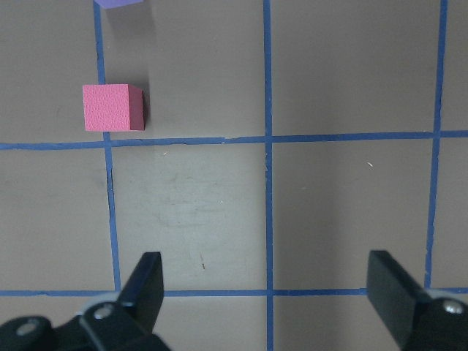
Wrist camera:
**Question:** Is the pinkish-red block at [113, 107] left or right of the robot hand?
**Answer:** Left.

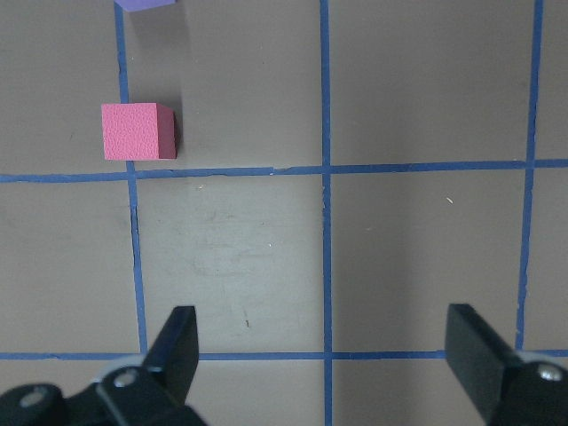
**Question:** Is the pinkish-red block at [137, 131] left or right of the robot hand?
**Answer:** Left.

